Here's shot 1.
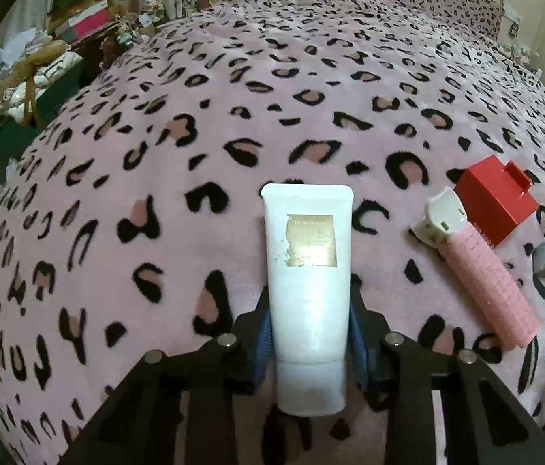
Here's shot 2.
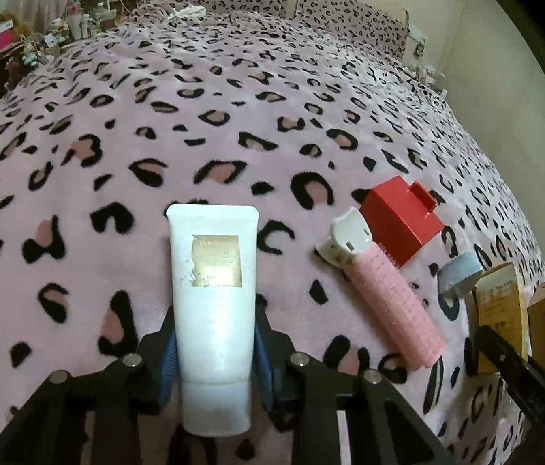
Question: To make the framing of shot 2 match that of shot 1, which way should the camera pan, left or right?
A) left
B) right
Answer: A

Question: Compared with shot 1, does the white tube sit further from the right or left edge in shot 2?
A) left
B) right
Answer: B

